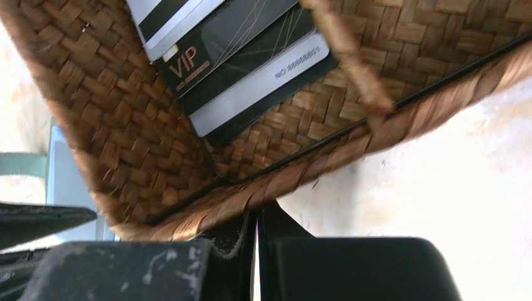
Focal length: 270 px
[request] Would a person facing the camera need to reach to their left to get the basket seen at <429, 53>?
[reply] Yes.
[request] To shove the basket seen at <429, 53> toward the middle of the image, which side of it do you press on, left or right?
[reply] Right.
